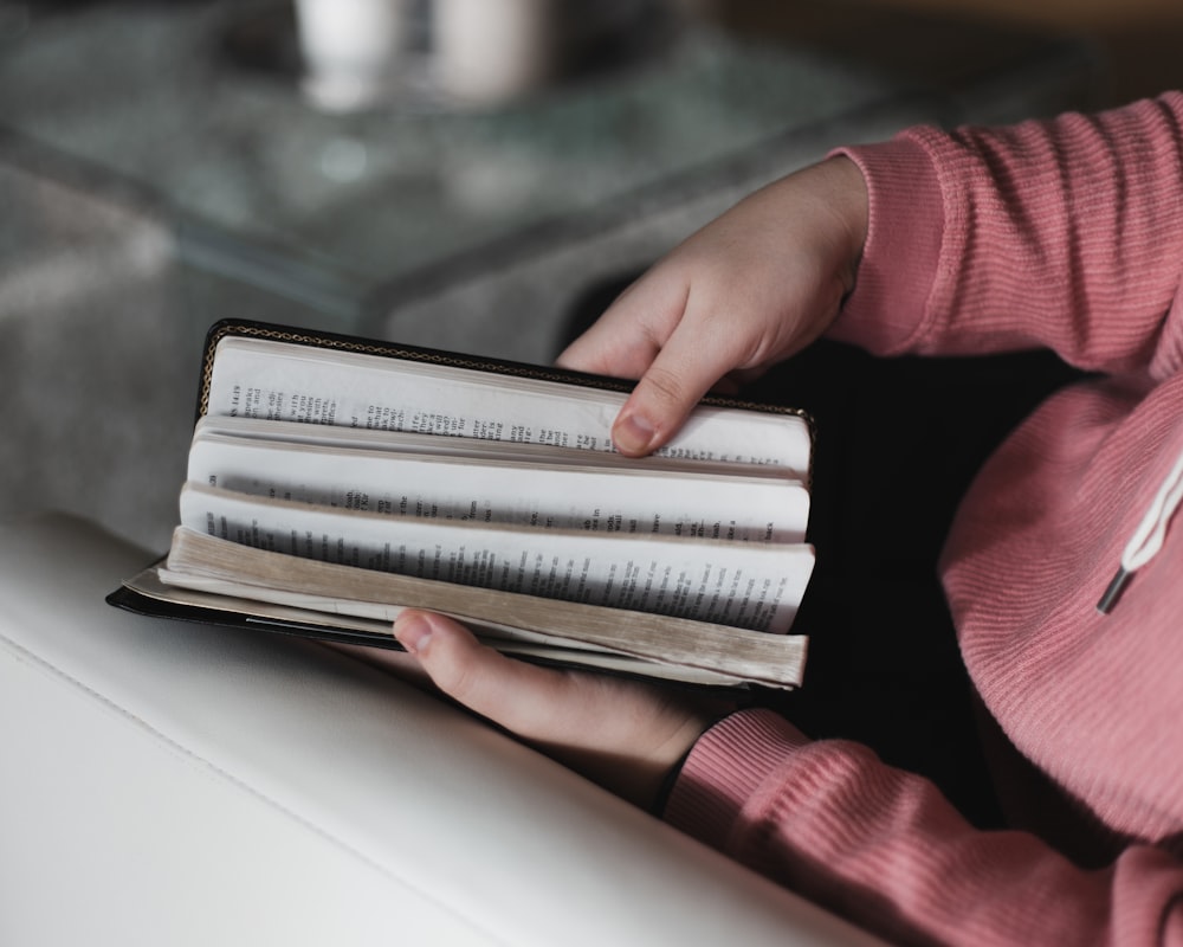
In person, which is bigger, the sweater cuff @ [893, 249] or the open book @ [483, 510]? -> Comparing the sweater cuff @ [893, 249] with the open book @ [483, 510] by longest dimension, the larger is the open book.
